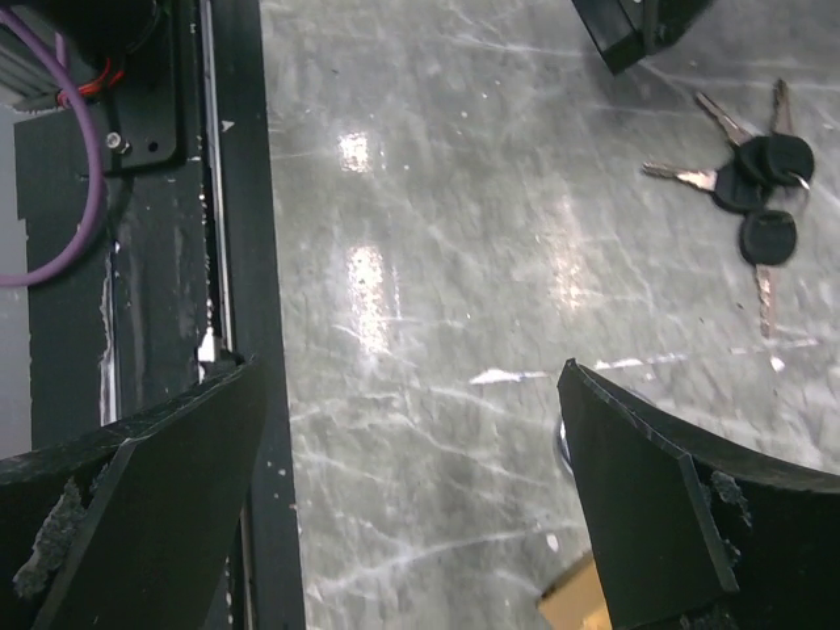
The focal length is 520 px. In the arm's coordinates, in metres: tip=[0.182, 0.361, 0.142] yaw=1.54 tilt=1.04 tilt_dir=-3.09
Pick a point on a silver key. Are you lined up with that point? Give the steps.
Silver key: at (739, 137)
Spot straight below the gripper: (456, 384)
Gap right in the picture ≈ 0.150 m
Gap up in the picture ≈ 0.128 m
Picture right, in the arm's axes = (cos(yaw), sin(yaw)) = (cos(1.54), sin(1.54)) = (0.031, 1.000)
Picture up, in the arm's axes = (-sin(yaw), cos(yaw)) = (-1.000, 0.031)
Move = gap right × picture right + gap up × picture up = 0.150 × (0.031, 1.000) + 0.128 × (-1.000, 0.031) = (-0.123, 0.154) m
New position = tip + move = (0.182, 0.361) + (-0.123, 0.154) = (0.059, 0.515) m
Length of the move = √((-0.123)² + 0.154²) = 0.197 m
Lined up (within 0.02 m)? 0.197 ≥ 0.02, so no
